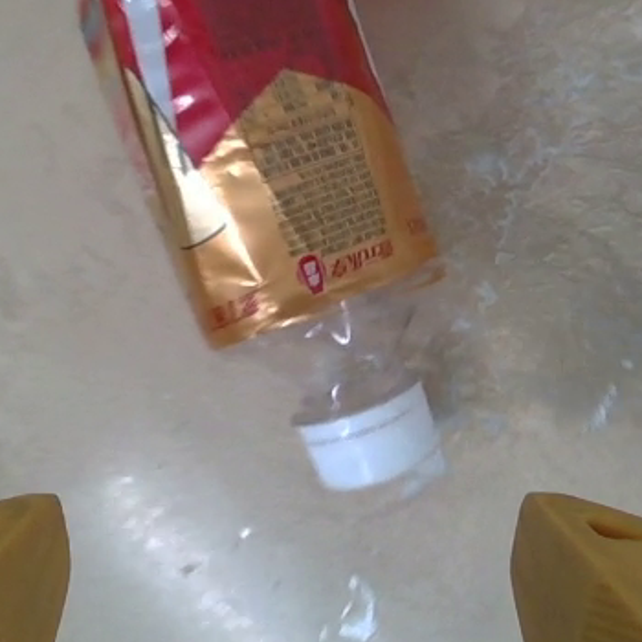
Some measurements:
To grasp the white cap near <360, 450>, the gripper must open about 1.6 centimeters.
